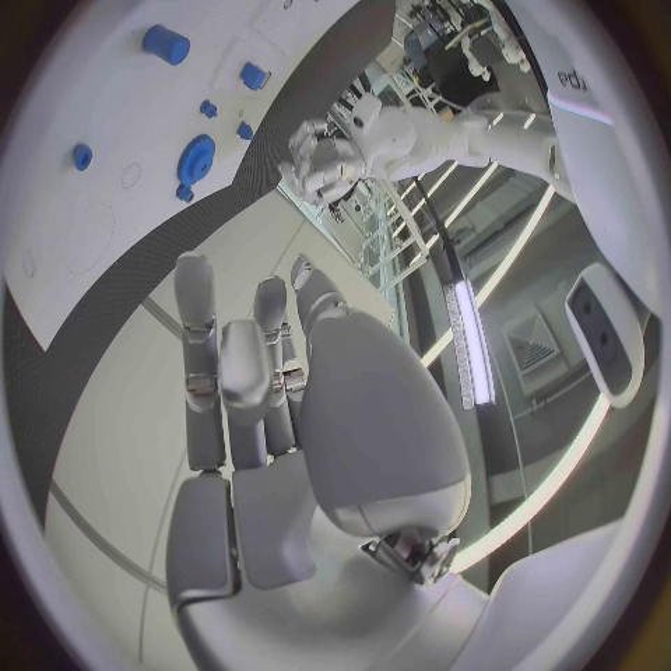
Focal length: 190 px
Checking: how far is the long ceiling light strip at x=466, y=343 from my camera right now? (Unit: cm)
53.3 cm
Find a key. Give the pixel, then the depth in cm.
I can't answer that: there isn't a key in the photo.
